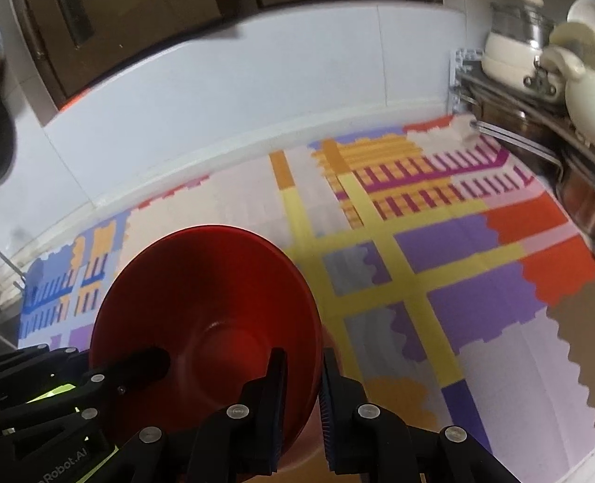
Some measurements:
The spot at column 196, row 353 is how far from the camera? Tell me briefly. In this image, the depth of the spot at column 196, row 353 is roughly 141 millimeters.
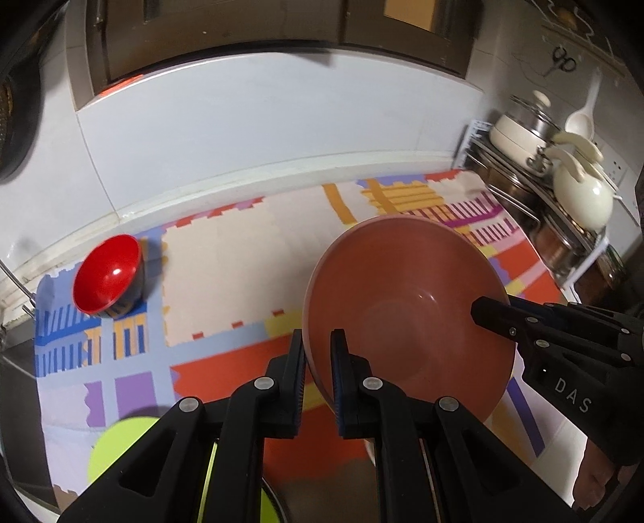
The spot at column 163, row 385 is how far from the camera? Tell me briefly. In this image, the depth of the spot at column 163, row 385 is roughly 205 millimeters.
